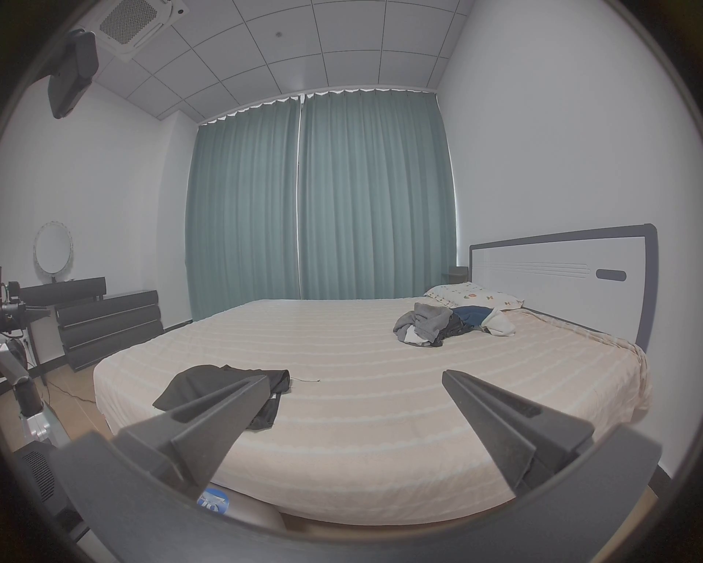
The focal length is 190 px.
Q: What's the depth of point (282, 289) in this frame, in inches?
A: I'd say 78.8 in.
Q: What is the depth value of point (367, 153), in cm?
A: I'd estimate 181.0 cm.
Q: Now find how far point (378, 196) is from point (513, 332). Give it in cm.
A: 168.3 cm
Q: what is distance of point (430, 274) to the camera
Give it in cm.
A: The camera is 194.2 cm from point (430, 274).
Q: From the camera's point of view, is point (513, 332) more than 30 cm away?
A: yes
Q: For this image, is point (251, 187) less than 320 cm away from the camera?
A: yes
